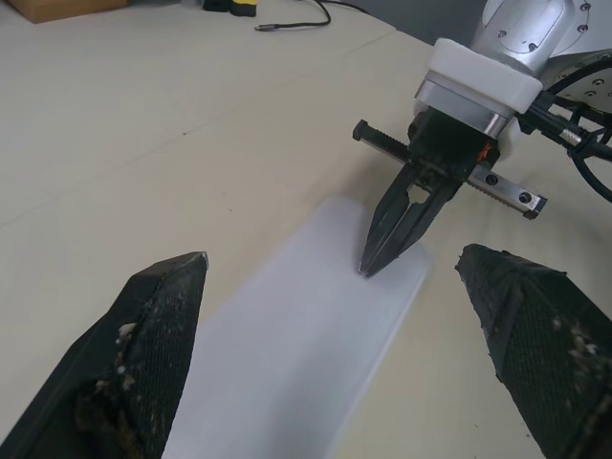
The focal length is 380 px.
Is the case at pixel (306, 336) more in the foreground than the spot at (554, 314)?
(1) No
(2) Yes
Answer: 1
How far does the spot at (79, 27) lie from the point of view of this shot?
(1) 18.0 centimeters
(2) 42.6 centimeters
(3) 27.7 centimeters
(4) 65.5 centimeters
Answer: 2
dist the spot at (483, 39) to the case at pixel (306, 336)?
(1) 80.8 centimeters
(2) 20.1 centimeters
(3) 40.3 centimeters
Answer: 2
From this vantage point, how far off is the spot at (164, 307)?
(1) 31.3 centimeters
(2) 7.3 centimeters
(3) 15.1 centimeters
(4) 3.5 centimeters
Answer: 2
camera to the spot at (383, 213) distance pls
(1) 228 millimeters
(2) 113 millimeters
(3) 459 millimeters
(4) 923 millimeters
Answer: 1
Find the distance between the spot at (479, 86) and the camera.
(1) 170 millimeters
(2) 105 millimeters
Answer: 1
